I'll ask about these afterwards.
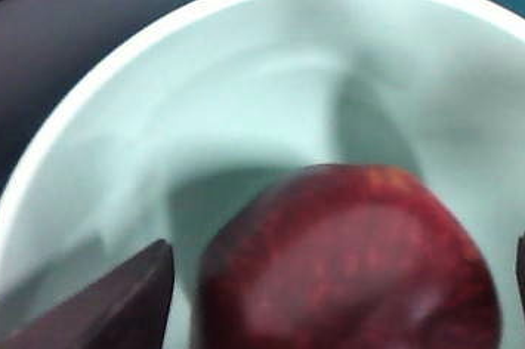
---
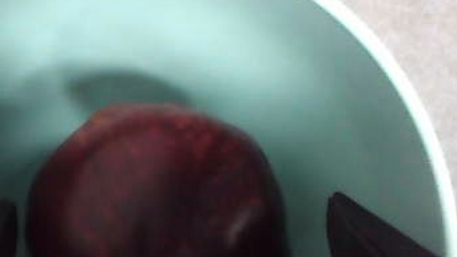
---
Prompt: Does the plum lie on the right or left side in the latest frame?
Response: left

